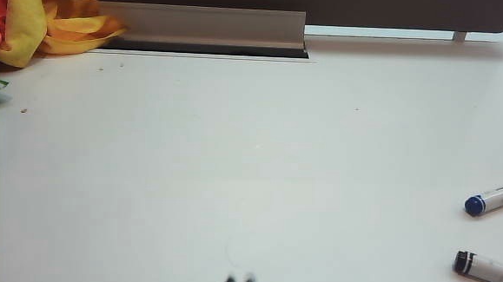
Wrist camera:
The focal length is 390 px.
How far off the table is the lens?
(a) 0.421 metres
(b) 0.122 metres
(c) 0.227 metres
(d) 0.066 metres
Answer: (c) 0.227 metres
